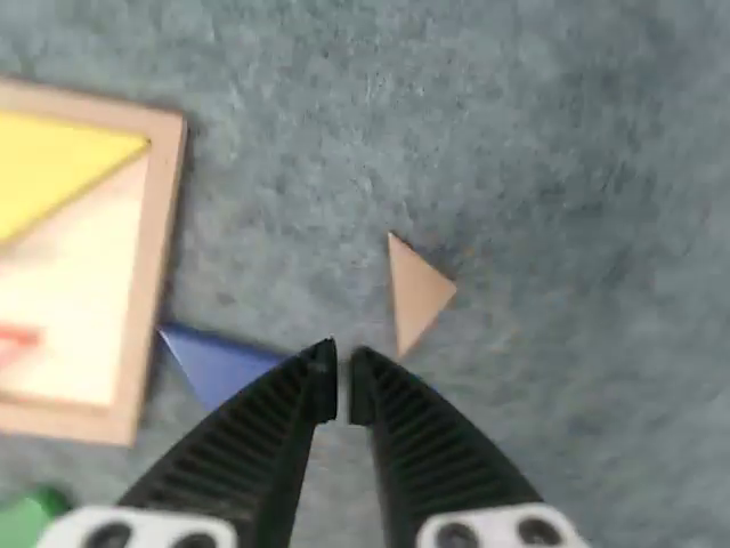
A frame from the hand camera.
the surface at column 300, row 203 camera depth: 19.6 cm
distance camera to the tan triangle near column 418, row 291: 20.3 cm
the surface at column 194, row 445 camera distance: 9.1 cm
